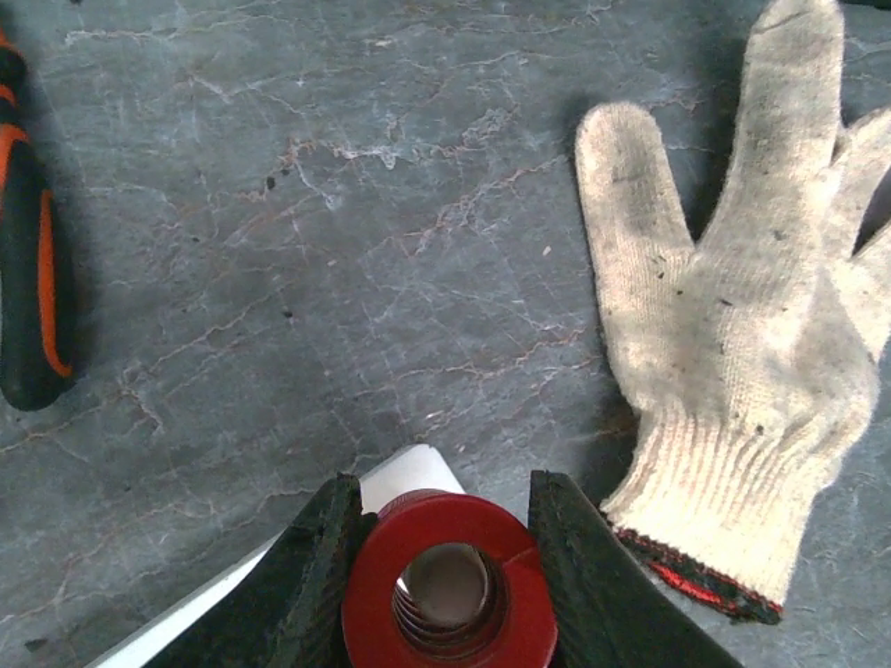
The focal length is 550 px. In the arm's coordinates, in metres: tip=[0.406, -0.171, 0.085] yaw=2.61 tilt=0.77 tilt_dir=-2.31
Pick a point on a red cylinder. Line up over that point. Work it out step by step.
Red cylinder: at (376, 592)
Going straight down, the gripper lands at: (457, 530)
Offset right in the image ~ -0.015 m
Offset up in the image ~ -0.009 m
Image right, in the arm's axes = (cos(yaw), sin(yaw)) = (cos(2.61), sin(2.61)) = (-0.862, 0.507)
Image up, in the arm's axes = (-sin(yaw), cos(yaw)) = (-0.507, -0.862)
Move = offset right * image right + offset up * image up = -0.015 * (-0.862, 0.507) + (-0.009) * (-0.507, -0.862) = (0.017, 0.000) m
Goal = tip + move = (0.406, -0.171) + (0.017, 0.000) = (0.423, -0.171) m
Length of the move = sqrt(0.017**2 + 0.000**2) = 0.017 m
Already lined up (within 0.02 m)? 0.017 < 0.02, so yes
